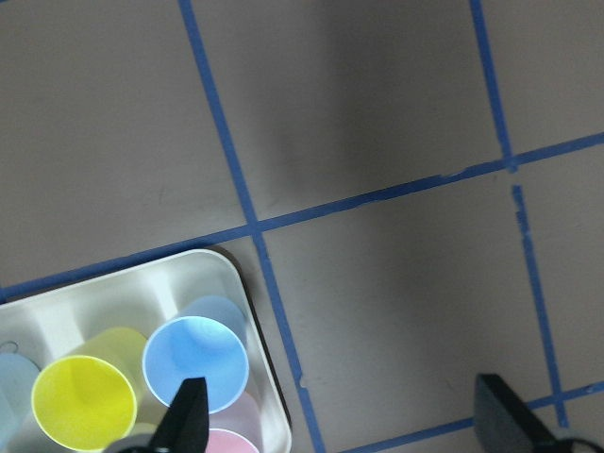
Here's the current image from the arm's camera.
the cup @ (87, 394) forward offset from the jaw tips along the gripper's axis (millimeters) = 184
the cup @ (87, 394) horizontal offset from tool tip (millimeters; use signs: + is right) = -189
